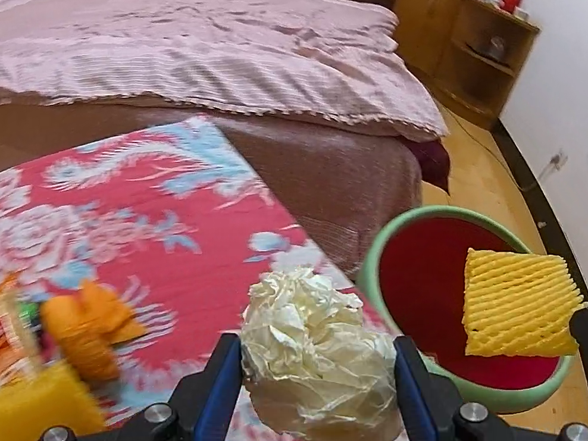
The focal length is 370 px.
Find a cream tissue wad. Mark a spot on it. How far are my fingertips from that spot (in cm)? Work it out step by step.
Where the fingertips would meet: pixel (320, 344), depth ~ 13.1 cm
Cream tissue wad: pixel (320, 375), depth ~ 10.2 cm
Ahead = object depth - fingertip depth = 10.2 - 13.1 = -2.9 cm
Right of the fingertips ~ 0.0 cm
Down from the fingertips ~ 0.2 cm
Distance = sqrt(ahead**2 + right**2 + down**2) = sqrt((-2.9)**2 + 0.0**2 + 0.2**2) = 2.9 cm
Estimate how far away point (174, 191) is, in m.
0.318
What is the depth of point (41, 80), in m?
0.618
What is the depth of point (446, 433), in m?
0.071
